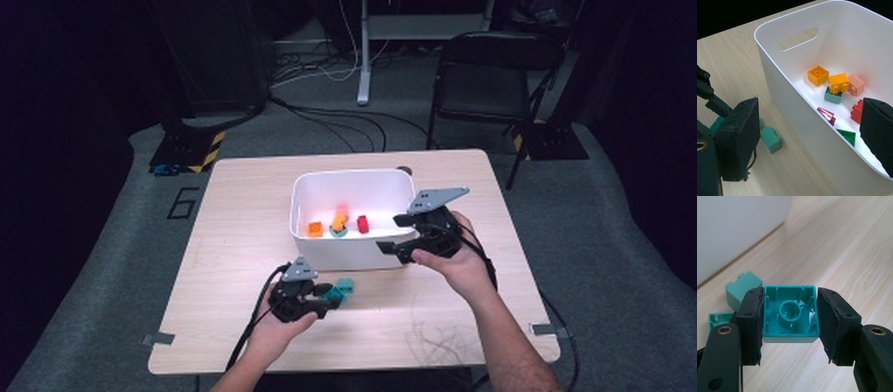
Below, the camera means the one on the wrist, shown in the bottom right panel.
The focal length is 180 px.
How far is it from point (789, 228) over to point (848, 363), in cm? distance from point (789, 228) to point (848, 363) is roughly 22.5 centimetres
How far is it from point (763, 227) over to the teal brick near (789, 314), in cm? distance from point (763, 227) to the teal brick near (789, 314) is roughly 13.9 centimetres
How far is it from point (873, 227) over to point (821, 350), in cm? distance from point (873, 227) to point (821, 350) is roughly 24.4 centimetres
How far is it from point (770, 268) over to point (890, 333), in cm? distance from point (770, 268) to point (890, 333) is roughly 16.7 centimetres
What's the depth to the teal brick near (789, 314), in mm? The teal brick near (789, 314) has a depth from the camera of 109 millimetres.
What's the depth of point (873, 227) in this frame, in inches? The estimated depth of point (873, 227) from the camera is 12.6 inches.
